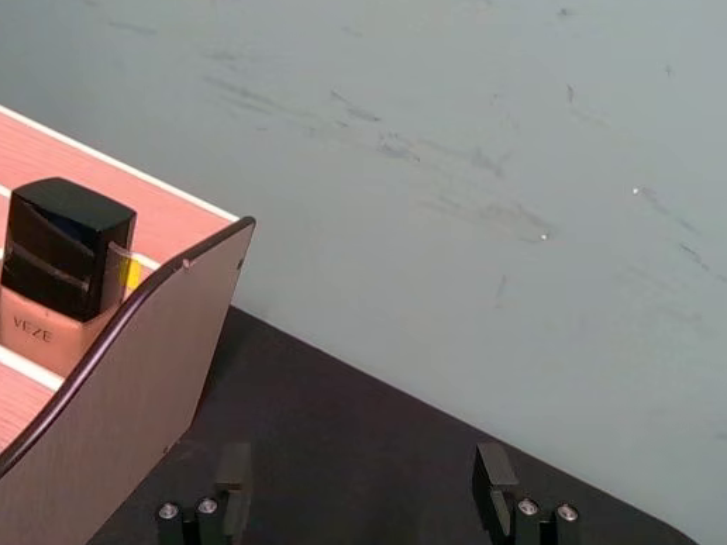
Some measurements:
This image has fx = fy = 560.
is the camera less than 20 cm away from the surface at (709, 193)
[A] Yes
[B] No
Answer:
B
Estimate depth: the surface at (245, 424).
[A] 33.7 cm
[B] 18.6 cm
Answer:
A
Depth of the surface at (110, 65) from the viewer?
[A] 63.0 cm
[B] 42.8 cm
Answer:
B
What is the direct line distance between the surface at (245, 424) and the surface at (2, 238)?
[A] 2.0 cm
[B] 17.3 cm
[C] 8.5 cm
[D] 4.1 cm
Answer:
B
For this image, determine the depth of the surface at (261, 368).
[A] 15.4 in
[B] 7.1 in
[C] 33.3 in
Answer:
A
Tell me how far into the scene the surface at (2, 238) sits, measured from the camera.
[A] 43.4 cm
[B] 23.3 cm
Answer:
B
